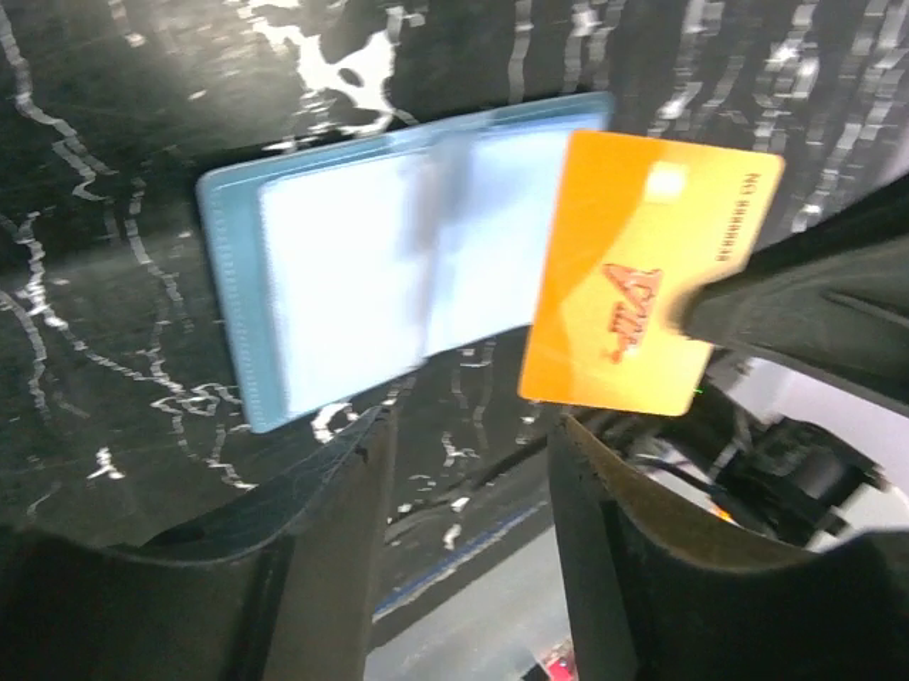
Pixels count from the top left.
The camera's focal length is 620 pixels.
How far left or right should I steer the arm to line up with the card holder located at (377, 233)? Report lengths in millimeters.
Left: 31 millimeters

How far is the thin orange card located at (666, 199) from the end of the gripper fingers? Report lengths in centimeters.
Approx. 7.6 centimeters

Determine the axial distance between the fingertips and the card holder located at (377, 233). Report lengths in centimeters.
Approx. 7.6 centimeters

